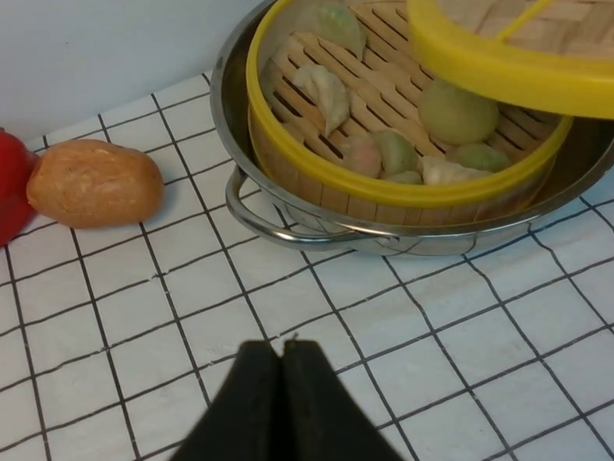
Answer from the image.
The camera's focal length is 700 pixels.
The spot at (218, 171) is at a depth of 52.5 cm.
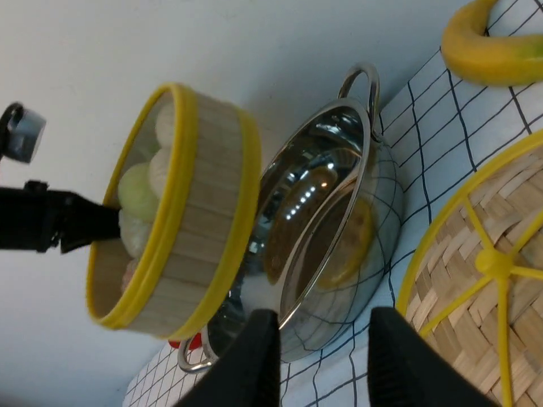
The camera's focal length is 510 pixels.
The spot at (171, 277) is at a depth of 36.4 cm.
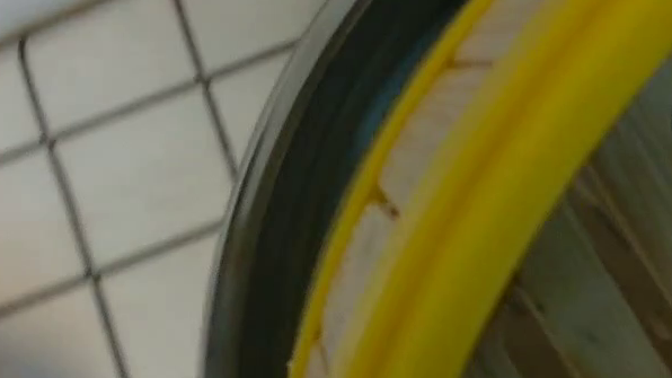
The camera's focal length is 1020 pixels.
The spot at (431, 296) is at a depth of 7.3 cm.
